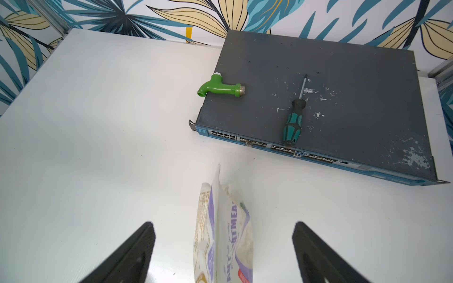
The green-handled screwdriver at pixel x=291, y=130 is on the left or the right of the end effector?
I'm going with right.
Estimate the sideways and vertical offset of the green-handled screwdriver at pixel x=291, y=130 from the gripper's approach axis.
The gripper should go 0.125 meters right and 0.030 meters down.
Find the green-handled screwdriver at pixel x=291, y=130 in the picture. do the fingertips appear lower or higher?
The fingertips are lower in the picture.
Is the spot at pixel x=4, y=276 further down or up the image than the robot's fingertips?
The spot at pixel x=4, y=276 is further down in the image.
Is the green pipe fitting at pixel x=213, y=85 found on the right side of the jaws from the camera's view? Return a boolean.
False
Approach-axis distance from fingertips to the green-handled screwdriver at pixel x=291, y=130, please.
About 0.209 meters along the axis.
